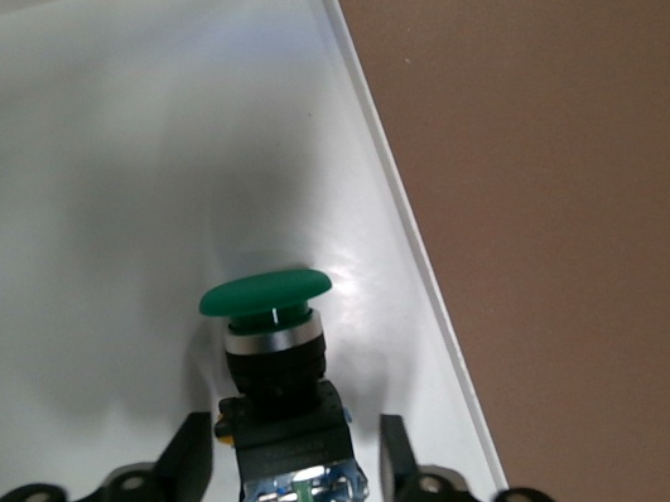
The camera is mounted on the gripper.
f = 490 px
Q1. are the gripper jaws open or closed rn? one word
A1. Open

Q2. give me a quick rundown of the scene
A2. A push button with a green mushroom head and a black body sits between two black gripper fingers. Behind it is a glossy white surface with a raised edge, with soft shadows and light reflections on it. A plain brown surface fills the right side.

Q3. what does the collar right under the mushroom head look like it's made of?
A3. It looks like shiny silver metal.

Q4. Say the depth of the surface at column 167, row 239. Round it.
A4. 18 cm.

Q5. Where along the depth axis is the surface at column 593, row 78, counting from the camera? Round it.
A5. 25 cm.

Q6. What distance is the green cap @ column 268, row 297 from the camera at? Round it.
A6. 14 cm.

